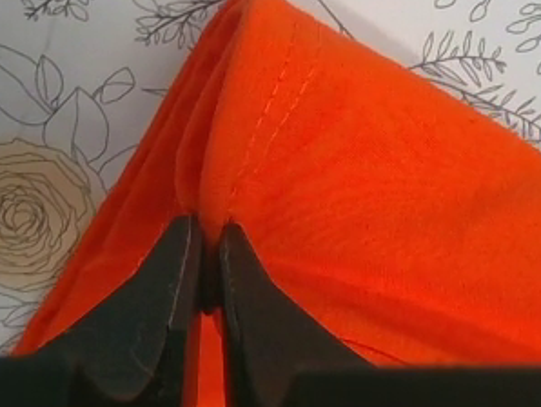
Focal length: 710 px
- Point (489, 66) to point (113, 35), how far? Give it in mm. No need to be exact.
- Approx. 94 mm
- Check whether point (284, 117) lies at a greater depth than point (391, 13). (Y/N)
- N
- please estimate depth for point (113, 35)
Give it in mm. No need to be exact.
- Approx. 162 mm
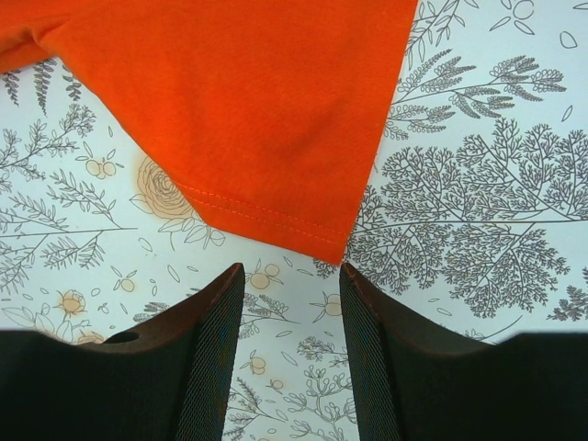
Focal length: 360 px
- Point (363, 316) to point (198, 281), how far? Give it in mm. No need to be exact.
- Approx. 152 mm
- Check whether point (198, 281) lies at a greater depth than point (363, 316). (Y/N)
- Y
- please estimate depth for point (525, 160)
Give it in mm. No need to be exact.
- Approx. 176 mm
